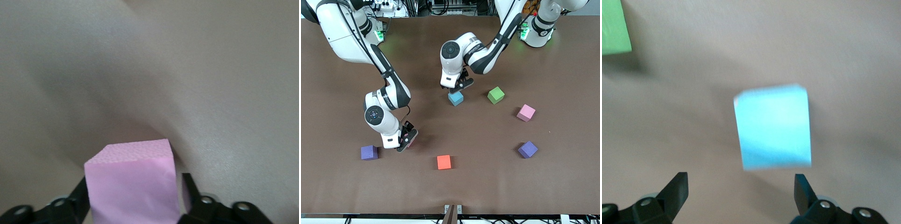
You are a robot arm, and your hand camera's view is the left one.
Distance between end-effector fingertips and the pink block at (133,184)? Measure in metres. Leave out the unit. 0.050
